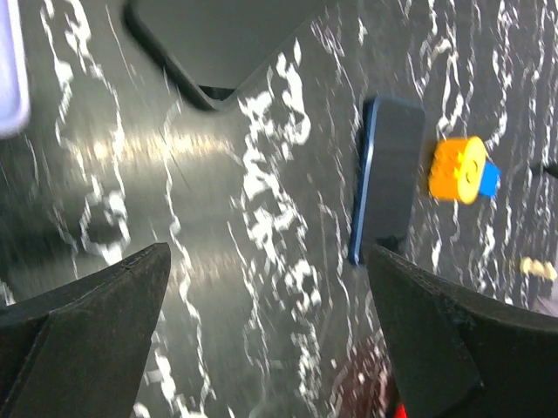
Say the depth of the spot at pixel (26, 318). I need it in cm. 6.9 cm
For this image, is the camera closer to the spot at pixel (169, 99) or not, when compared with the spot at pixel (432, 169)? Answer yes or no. Yes
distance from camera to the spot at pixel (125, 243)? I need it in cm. 19.1 cm
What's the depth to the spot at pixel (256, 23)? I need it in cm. 21.0 cm
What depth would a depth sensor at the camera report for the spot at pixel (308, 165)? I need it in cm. 25.6 cm
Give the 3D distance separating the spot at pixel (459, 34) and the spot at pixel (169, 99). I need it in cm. 31.0 cm
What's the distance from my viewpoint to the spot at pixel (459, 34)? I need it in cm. 34.1 cm
